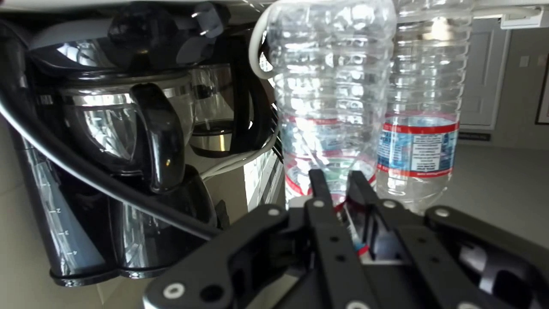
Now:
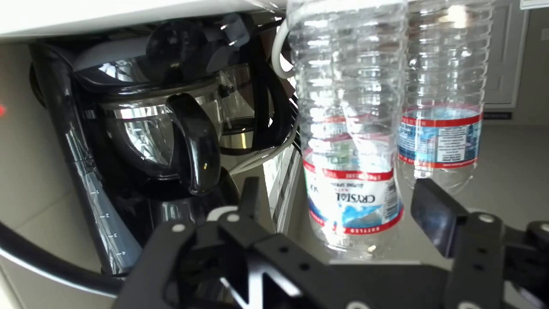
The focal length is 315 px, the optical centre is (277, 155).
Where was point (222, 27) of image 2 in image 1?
[193, 15]
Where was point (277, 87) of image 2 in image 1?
[258, 91]
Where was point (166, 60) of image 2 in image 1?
[131, 45]
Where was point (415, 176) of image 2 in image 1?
[389, 184]
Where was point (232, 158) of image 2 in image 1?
[210, 160]
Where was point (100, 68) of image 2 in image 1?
[59, 48]
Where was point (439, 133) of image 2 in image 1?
[414, 140]
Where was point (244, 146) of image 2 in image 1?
[222, 149]
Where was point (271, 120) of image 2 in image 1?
[251, 123]
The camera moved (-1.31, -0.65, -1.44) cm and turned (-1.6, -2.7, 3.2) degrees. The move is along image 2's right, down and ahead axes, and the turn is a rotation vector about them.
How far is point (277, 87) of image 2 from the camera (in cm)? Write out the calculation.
In image 1: (258, 91)
Lens distortion: small
With the camera's turn undone = (258, 91) rotated by (1.6, 2.7, -3.2) degrees = (269, 83)
Disparity in x = 269 - 277 = -8 px, too small to triangulate
Depth by eye ≈ 54.1 cm
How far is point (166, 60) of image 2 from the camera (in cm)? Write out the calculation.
In image 1: (131, 45)
Lens distortion: small
With the camera's turn undone = (131, 45) rotated by (1.6, 2.7, -3.2) degrees = (141, 45)
Disparity in x = 141 - 166 = -25 px
Pixels from centre = 141 - 277 = -136 px
Depth = (focal length * move right - pixels from centre * move ahead) / disparity = (315 * (-1.31) - (-136) * (-1.44)) / (-25) = (-412.65 - 195.84) / (-25) = -608.49 / (-25) = 24.3 cm
